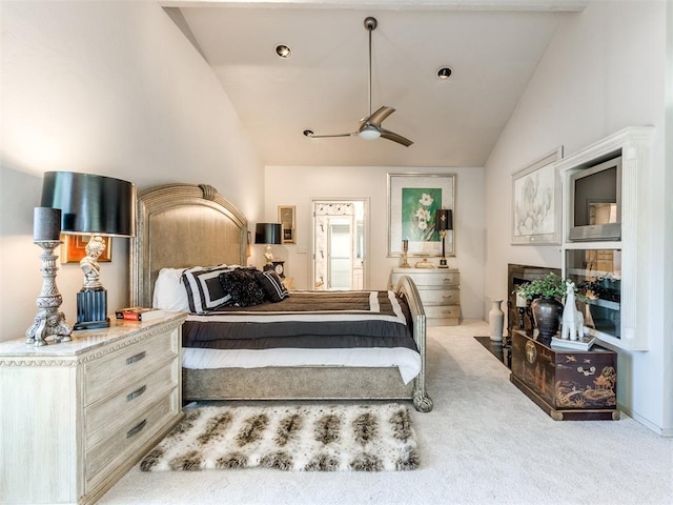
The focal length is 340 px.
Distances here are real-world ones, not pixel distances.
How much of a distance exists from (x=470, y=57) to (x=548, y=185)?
166 centimetres

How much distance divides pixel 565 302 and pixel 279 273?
3706 millimetres

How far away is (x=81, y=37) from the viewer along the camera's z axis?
6.95 feet

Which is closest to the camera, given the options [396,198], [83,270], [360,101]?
[83,270]

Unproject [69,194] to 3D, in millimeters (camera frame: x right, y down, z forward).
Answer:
(-1304, -285, 1680)

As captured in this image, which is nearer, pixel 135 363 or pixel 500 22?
pixel 135 363

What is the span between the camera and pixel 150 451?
1945 mm

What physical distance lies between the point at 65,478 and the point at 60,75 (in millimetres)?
2107

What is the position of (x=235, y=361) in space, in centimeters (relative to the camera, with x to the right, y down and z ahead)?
(-73, 79, 248)

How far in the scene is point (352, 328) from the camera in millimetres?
2502

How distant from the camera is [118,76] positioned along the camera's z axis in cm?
244

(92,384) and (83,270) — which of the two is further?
(83,270)

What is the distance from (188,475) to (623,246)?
2961mm

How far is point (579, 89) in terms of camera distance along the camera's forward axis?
312cm

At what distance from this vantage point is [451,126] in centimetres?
491

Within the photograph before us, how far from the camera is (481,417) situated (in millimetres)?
2396

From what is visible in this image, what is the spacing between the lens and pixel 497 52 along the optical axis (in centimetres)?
375

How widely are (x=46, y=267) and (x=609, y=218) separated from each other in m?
3.41

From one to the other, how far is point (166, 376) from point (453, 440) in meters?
1.84

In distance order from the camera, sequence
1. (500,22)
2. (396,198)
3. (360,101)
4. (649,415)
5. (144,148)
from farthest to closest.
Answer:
(396,198), (360,101), (500,22), (144,148), (649,415)

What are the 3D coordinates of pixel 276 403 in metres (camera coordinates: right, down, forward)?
(-0.45, 1.13, 2.57)

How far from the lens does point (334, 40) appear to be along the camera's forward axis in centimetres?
365

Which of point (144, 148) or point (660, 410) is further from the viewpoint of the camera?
point (144, 148)
